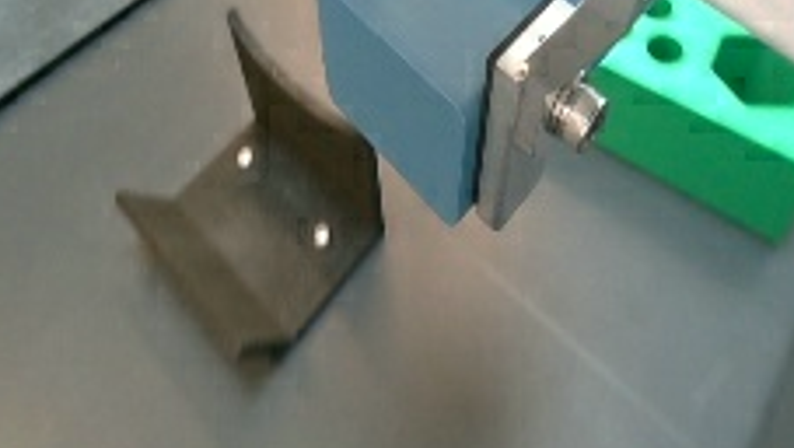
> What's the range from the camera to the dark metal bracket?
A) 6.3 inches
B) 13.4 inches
B
